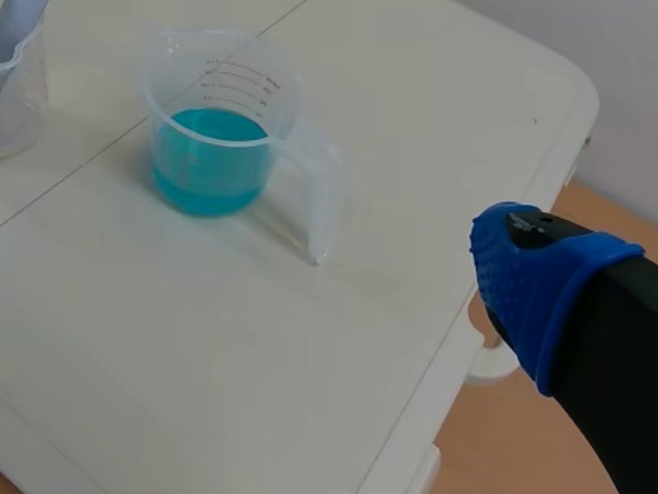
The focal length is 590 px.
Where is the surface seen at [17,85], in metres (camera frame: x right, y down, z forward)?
(-0.178, -0.092, 0.318)

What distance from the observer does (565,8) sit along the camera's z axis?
659 millimetres

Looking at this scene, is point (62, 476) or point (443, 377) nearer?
point (62, 476)

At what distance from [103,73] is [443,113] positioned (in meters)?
0.274

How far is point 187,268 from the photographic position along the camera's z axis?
1.171 feet

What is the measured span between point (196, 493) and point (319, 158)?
185mm

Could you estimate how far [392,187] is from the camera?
432mm

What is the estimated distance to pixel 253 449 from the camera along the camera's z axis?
1.012 feet

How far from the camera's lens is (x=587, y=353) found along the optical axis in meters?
0.090

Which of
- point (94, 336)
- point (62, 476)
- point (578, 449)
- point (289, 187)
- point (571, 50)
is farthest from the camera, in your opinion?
point (571, 50)

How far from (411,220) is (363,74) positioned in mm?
152

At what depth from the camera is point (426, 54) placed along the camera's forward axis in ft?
1.738

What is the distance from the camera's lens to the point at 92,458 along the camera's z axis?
28.7 cm

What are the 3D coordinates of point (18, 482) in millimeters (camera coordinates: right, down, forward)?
(-146, 111, 272)

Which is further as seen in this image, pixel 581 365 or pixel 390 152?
pixel 390 152

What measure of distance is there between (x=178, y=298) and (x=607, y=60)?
57.3 centimetres

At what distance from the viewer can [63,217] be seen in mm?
355

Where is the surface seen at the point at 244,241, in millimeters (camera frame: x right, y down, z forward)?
(-54, -4, 377)

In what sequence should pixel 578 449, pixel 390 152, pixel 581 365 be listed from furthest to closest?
1. pixel 578 449
2. pixel 390 152
3. pixel 581 365

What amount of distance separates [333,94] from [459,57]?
14.0 cm

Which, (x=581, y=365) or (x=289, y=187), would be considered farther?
(x=289, y=187)

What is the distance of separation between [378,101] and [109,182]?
0.226 meters

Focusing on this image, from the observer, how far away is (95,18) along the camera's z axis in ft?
1.522
